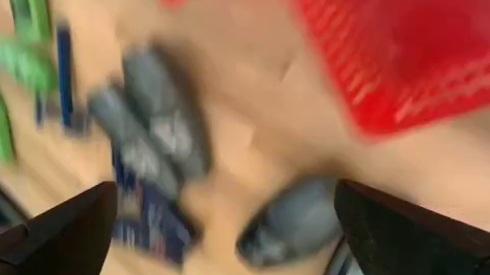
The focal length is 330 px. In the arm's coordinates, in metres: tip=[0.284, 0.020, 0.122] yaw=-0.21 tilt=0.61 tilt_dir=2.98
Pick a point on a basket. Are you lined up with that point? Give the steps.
Basket: pixel (407, 43)
Where the gripper would land if lowered straight down: (337, 109)
Offset right in the picture ~ 0.031 m
Offset up in the picture ~ 0.042 m
Picture right, in the arm's axes = (cos(yaw), sin(yaw)) = (cos(-0.21), sin(-0.21)) = (0.978, -0.208)
Picture up, in the arm's axes = (-sin(yaw), cos(yaw)) = (0.208, 0.978)
Move = offset right * picture right + offset up * picture up = 0.031 * (0.978, -0.208) + 0.042 * (0.208, 0.978) = (0.039, 0.035) m
Goal = tip + move = (0.284, 0.020) + (0.039, 0.035) = (0.323, 0.055) m
Length of the move = sqrt(0.039**2 + 0.035**2) = 0.052 m
Lined up (within 0.02 m)? 0.052 >= 0.02, so no
